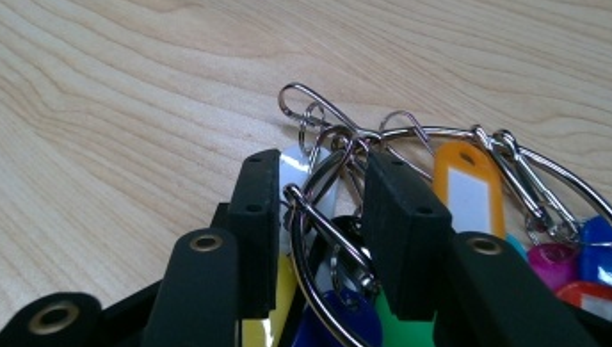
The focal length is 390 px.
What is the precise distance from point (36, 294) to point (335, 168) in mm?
97

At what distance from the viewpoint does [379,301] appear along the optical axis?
0.317 ft

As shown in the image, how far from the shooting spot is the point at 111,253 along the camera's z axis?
0.383ft

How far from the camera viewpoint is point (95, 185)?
0.127 metres

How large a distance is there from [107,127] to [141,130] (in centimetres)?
1.3

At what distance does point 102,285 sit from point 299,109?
0.286 ft

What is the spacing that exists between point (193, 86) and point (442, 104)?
0.308ft

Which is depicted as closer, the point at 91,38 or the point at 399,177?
the point at 399,177

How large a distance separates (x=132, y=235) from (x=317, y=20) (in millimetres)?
112

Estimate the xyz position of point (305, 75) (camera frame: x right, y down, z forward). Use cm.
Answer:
(0.0, -3.8, 15.0)

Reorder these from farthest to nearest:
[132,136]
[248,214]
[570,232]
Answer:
[132,136] > [570,232] > [248,214]

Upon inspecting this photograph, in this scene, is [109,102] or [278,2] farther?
[278,2]

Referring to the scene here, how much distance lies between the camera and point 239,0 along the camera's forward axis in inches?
6.64

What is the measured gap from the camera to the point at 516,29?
16.2 cm

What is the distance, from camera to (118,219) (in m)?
0.122

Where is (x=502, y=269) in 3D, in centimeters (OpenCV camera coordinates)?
(3.1, 1.5, 6.2)

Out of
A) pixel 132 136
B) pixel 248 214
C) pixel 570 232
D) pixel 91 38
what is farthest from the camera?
pixel 91 38

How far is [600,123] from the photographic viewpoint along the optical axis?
0.141 m

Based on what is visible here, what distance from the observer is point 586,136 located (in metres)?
0.138

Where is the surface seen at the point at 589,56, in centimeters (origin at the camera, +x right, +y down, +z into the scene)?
(11.2, -4.6, 15.5)

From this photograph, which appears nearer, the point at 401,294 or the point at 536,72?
the point at 401,294

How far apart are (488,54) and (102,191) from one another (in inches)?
6.02

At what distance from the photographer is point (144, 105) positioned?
14.3 centimetres
